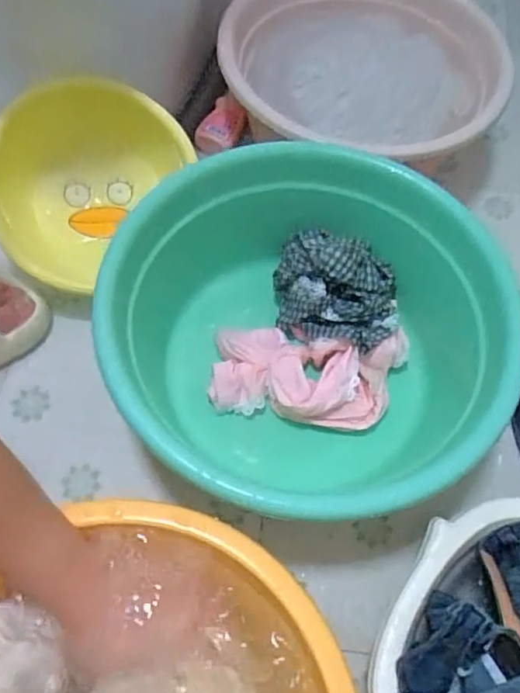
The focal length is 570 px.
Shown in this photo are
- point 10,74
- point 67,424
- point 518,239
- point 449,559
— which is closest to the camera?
point 449,559

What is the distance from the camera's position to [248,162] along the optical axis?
614mm

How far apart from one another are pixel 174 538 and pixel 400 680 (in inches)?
8.00

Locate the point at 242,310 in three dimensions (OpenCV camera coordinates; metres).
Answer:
(-0.021, -0.043, 0.690)

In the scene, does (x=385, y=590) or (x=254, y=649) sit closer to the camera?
(x=254, y=649)

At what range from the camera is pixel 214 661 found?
432mm

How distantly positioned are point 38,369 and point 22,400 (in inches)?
1.91

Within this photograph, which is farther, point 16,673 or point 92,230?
point 92,230

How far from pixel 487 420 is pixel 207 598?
26.6 cm

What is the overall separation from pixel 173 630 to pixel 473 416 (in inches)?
11.69

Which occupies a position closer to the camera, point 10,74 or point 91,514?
point 91,514

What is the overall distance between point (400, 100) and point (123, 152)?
358 mm

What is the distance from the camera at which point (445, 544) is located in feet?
1.60

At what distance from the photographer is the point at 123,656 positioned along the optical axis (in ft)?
1.38

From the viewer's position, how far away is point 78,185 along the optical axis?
69.5cm

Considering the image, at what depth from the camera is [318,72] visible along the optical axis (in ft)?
2.45

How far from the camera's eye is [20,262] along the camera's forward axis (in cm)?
62.4

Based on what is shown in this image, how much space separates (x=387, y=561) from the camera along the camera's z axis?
555 mm

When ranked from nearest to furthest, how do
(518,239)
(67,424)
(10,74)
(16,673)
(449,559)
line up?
(16,673) < (449,559) < (67,424) < (10,74) < (518,239)

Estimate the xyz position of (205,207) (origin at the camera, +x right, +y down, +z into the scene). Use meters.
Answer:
(-0.058, -0.148, 0.614)

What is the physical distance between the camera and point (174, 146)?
662mm

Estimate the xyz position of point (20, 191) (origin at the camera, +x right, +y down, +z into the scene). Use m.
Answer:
(-0.282, -0.183, 0.682)

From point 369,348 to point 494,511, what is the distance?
0.672 ft
